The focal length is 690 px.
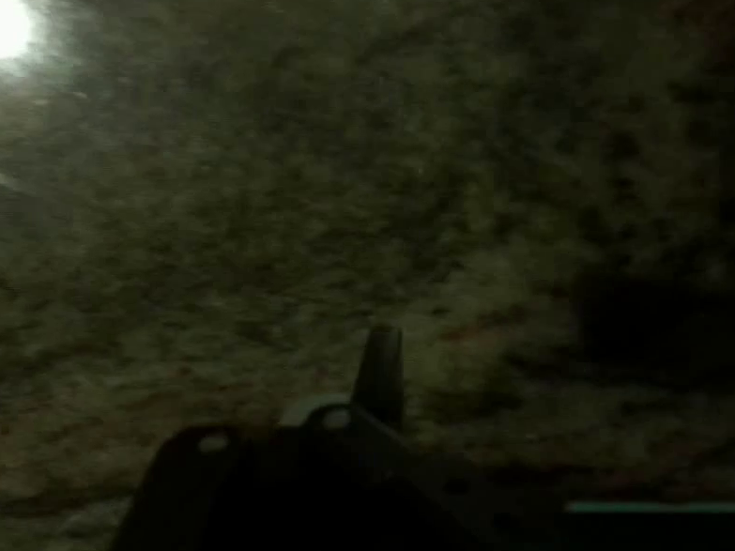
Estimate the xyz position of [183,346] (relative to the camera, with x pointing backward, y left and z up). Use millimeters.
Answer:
(-263, 67, -26)

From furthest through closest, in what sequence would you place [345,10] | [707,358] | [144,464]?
[144,464], [707,358], [345,10]

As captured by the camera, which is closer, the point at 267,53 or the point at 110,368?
the point at 267,53

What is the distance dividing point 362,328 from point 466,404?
50mm

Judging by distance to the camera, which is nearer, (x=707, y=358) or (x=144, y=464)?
(x=707, y=358)

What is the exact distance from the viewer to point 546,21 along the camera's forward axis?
221mm

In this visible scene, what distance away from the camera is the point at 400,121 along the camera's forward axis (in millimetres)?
234

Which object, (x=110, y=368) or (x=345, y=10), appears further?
(x=110, y=368)

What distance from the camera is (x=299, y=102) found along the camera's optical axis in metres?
0.23

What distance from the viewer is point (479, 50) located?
0.23m

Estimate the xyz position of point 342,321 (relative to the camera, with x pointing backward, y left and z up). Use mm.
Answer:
(-255, 9, -17)

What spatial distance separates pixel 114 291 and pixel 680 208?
0.20 metres

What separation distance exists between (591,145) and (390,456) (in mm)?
165

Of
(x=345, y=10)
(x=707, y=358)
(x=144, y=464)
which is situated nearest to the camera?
(x=345, y=10)

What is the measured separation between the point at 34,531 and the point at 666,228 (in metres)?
0.27

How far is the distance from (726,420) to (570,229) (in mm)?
101

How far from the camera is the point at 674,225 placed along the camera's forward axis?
23.5 centimetres

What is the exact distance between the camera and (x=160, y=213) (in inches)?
9.83

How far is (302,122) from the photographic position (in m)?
0.24

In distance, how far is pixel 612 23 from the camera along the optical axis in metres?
0.22

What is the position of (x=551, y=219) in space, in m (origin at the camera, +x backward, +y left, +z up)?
(-0.238, -0.065, 0.020)

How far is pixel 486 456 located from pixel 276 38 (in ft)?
0.56

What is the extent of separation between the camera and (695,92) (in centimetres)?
22.3
